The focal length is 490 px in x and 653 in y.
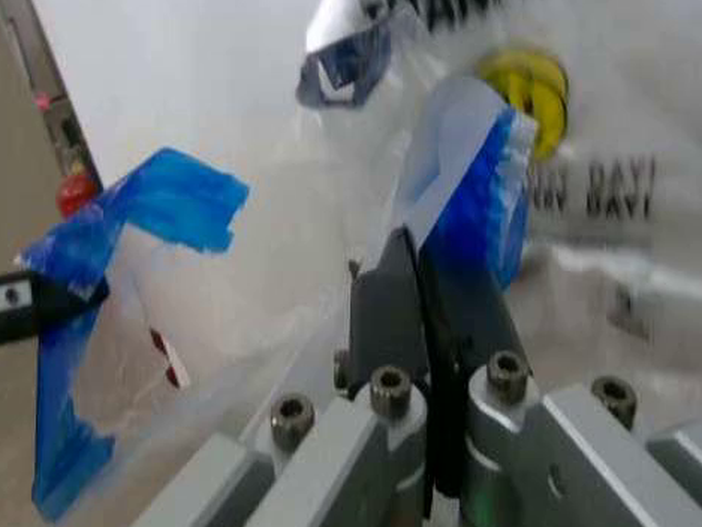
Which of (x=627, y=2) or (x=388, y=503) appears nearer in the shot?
(x=388, y=503)

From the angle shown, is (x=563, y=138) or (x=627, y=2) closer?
(x=627, y=2)

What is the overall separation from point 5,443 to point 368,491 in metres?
1.536

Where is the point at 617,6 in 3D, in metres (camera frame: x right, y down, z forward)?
(0.168, -0.121, 0.297)

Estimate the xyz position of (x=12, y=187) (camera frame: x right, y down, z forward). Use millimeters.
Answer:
(-1337, -225, 1928)

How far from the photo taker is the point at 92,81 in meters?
0.812

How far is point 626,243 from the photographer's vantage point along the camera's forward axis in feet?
1.135

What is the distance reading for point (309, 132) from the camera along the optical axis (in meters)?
0.572

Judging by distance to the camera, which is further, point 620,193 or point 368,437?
point 620,193

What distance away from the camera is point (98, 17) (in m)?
0.739

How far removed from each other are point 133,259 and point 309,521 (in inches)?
9.98

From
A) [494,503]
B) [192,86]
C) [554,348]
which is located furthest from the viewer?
[192,86]

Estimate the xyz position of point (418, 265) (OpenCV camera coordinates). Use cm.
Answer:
(1.8, 0.0, 12.6)

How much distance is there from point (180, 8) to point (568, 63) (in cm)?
49.3

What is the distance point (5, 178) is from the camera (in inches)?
75.00

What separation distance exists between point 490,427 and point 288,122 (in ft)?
1.747

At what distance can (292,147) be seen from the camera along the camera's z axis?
0.596 m

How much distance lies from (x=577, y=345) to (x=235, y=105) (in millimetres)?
456

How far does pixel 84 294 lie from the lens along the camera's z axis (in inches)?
10.54

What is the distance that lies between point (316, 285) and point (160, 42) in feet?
1.096

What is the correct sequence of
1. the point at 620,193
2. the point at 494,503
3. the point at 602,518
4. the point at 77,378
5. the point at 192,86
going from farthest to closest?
the point at 192,86 > the point at 620,193 > the point at 77,378 > the point at 494,503 > the point at 602,518

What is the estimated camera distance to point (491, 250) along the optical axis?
0.128 meters

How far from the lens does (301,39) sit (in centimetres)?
53.1
